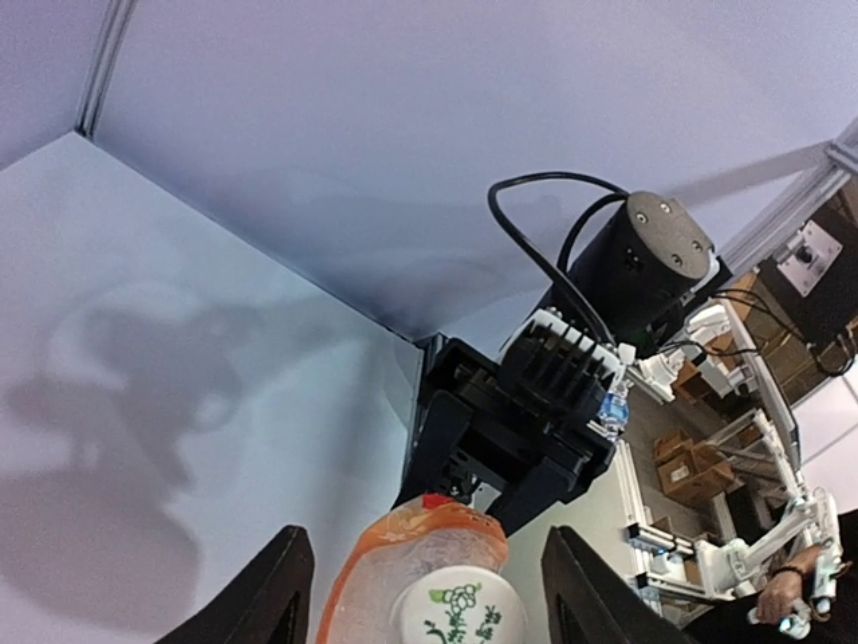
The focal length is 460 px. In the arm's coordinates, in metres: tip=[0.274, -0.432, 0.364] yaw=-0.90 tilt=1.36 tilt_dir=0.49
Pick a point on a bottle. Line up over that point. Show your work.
Bottle: at (418, 582)
Going straight down, the gripper lands at: (159, 629)
Gap right in the image ~ -0.001 m
Gap up in the image ~ -0.007 m (measured parallel to the ground, though from here the point appears above the landing spot)
Image right, in the arm's axes = (cos(yaw), sin(yaw)) = (cos(-0.90), sin(-0.90)) = (0.622, -0.783)
Image up, in the arm's axes = (-sin(yaw), cos(yaw)) = (0.783, 0.622)
Move = gap right * image right + gap up * image up = -0.001 * (0.622, -0.783) + (-0.007) * (0.783, 0.622) = (-0.006, -0.004) m
New position = tip + move = (0.274, -0.432) + (-0.006, -0.004) = (0.268, -0.436) m
Distance to move = sqrt((-0.006)**2 + (-0.004)**2) = 0.007 m
Lined up before moving (within 0.02 m)? 0.007 < 0.02, so yes
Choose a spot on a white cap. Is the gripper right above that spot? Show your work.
White cap: at (460, 600)
Going straight down, the gripper lands at: (159, 629)
Gap right in the image ~ 0.006 m
Gap up in the image ~ -0.011 m (measured parallel to the ground, though from here the point appears above the landing spot)
Image right, in the arm's axes = (cos(yaw), sin(yaw)) = (cos(-0.90), sin(-0.90)) = (0.622, -0.783)
Image up, in the arm's axes = (-sin(yaw), cos(yaw)) = (0.783, 0.622)
Move = gap right * image right + gap up * image up = 0.006 * (0.622, -0.783) + (-0.011) * (0.783, 0.622) = (-0.005, -0.012) m
New position = tip + move = (0.274, -0.432) + (-0.005, -0.012) = (0.269, -0.444) m
Distance to move = sqrt((-0.005)**2 + (-0.012)**2) = 0.013 m
Lined up (within 0.02 m)? 0.013 < 0.02, so yes
